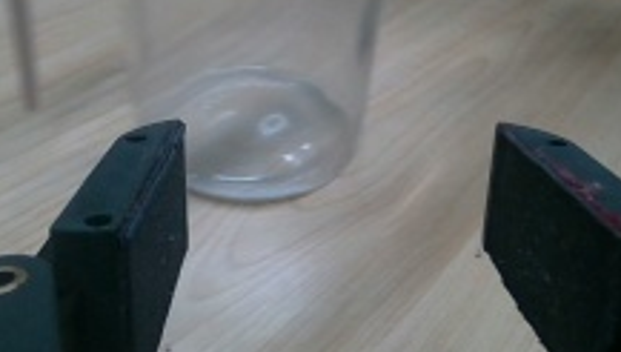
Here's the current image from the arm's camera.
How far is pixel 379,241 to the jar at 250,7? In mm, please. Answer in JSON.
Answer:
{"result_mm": 80}
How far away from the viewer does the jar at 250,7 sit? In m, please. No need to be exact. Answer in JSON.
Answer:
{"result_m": 0.15}
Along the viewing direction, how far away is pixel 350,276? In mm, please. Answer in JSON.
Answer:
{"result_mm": 178}
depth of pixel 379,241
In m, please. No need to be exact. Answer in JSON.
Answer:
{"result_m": 0.19}
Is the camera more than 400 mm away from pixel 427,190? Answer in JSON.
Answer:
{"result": false}
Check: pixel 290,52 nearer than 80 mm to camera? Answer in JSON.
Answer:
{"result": false}
